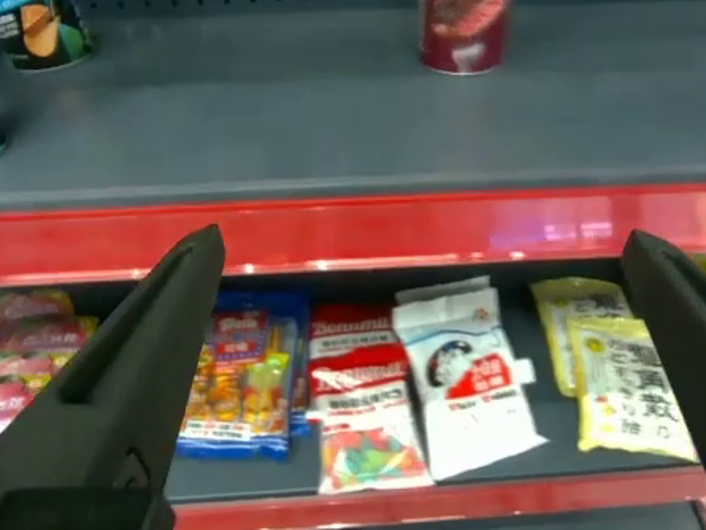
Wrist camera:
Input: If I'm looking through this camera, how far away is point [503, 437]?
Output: 601 mm.
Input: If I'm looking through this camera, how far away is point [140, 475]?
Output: 84 mm.
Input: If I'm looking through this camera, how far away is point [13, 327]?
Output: 767 mm.
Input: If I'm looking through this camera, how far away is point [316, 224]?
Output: 287 mm.
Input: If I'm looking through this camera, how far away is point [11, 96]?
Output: 404 mm.
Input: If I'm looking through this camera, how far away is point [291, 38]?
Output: 463 mm.
